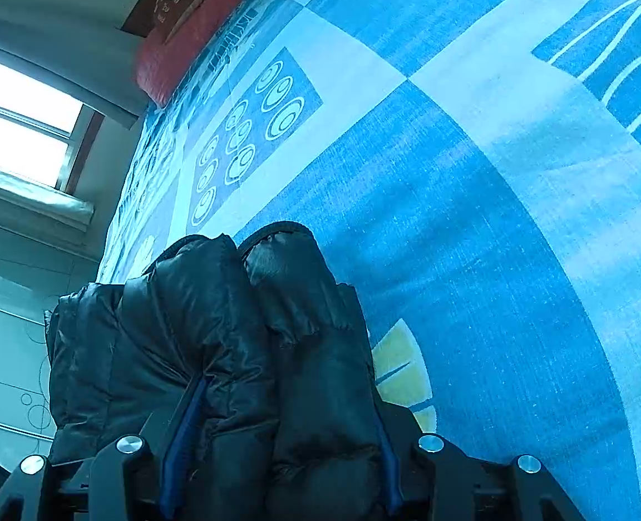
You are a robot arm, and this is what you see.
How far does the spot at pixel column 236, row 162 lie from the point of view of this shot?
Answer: 25.3 cm
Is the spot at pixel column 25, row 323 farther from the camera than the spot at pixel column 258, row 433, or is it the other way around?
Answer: the spot at pixel column 25, row 323
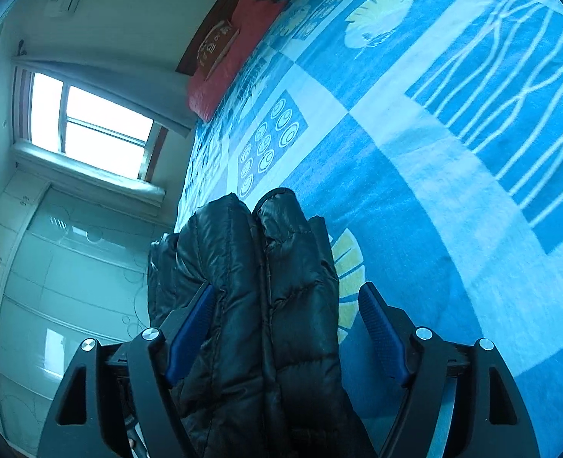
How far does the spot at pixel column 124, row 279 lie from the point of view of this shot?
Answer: 186.8 cm
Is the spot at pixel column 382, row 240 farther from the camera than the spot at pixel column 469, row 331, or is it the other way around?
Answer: the spot at pixel column 382, row 240
